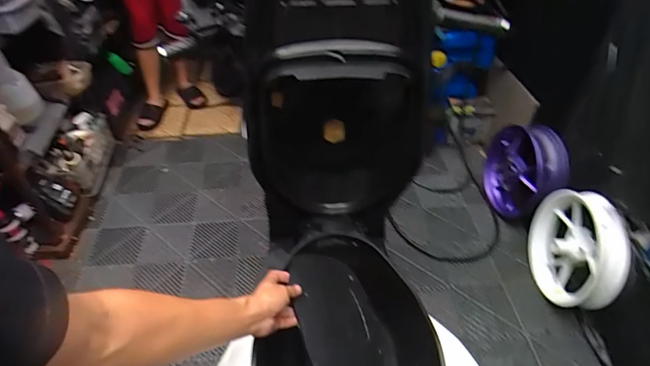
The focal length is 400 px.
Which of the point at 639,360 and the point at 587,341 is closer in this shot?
the point at 639,360

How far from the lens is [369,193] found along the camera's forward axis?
2.732ft

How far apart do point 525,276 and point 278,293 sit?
1249 mm

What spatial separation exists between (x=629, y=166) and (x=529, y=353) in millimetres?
678

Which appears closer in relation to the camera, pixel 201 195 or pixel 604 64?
pixel 604 64

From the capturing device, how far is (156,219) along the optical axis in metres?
1.824

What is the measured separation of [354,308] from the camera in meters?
0.780

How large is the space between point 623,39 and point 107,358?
1479 millimetres

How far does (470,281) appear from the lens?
5.156 feet

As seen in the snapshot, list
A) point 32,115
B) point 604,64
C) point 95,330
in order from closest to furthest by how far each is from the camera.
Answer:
1. point 95,330
2. point 604,64
3. point 32,115

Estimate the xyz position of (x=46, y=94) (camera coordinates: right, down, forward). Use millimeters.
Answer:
(-1154, -367, 1643)

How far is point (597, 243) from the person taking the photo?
1335mm

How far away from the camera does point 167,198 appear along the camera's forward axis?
6.223ft

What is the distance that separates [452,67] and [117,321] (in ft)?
6.260

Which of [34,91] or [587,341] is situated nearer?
[587,341]

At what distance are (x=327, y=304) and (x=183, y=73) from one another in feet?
6.897

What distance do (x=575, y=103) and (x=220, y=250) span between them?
146.1 centimetres

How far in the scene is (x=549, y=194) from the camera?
1553mm

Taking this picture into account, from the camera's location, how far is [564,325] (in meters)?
1.409

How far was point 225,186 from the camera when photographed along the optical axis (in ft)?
6.418

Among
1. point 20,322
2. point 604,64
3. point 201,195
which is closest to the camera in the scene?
point 20,322

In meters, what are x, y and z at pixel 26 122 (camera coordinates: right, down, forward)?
(-1.121, -0.229, 1.482)

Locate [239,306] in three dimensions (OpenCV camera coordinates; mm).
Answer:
(-119, 171, 555)
